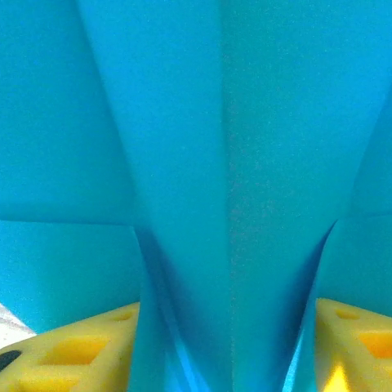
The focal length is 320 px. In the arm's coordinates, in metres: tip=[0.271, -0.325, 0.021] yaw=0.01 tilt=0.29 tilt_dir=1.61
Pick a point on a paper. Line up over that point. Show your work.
Paper: pixel (231, 164)
Spot straight below the gripper: (231, 317)
Error right in the picture ≈ 0.000 m
Error up in the picture ≈ 0.045 m
Picture right, in the arm's axes = (cos(yaw), sin(yaw)) = (cos(0.01), sin(0.01)) = (1.000, 0.010)
Picture up, in the arm's axes = (-sin(yaw), cos(yaw)) = (-0.010, 1.000)
Move = error right * picture right + error up * picture up = 0.000 * (1.000, 0.010) + 0.045 * (-0.010, 1.000) = (0.000, 0.045) m
New position = tip + move = (0.271, -0.325) + (0.000, 0.045) = (0.271, -0.280) m
Distance to move = sqrt(0.000^2 + 0.045^2) = 0.045 m
Already lined up (within 0.02 m)? 0.045 >= 0.02, so no
